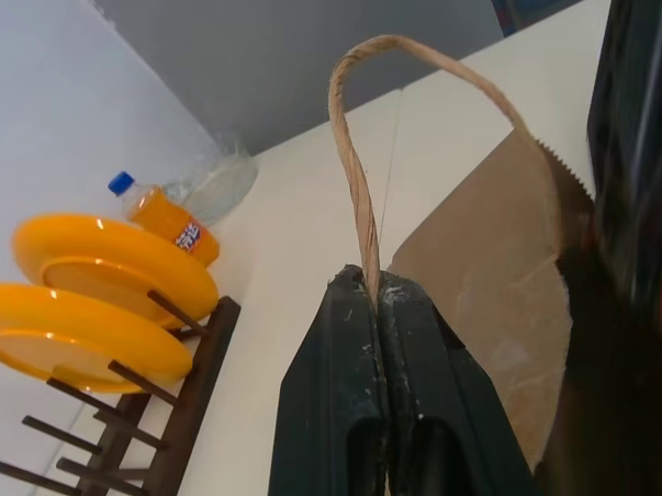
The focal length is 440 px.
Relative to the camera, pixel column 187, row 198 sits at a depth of 65.0 cm.
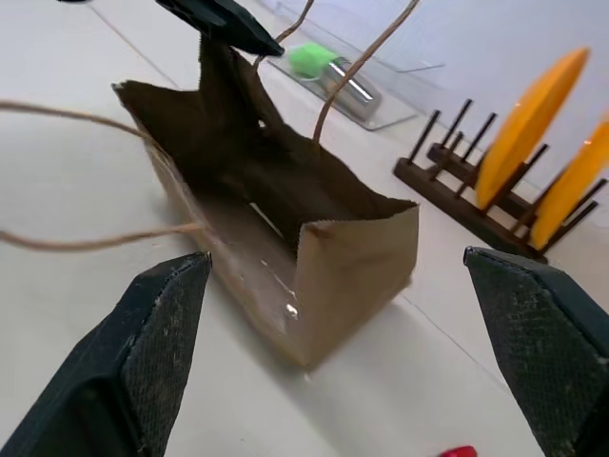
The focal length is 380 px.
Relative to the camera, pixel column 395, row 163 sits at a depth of 52.3 cm.
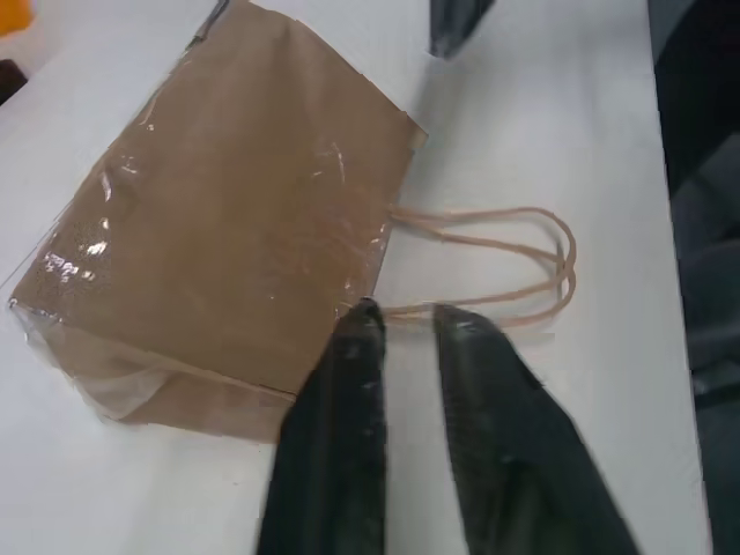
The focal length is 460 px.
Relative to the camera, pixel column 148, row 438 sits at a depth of 21.5 cm.
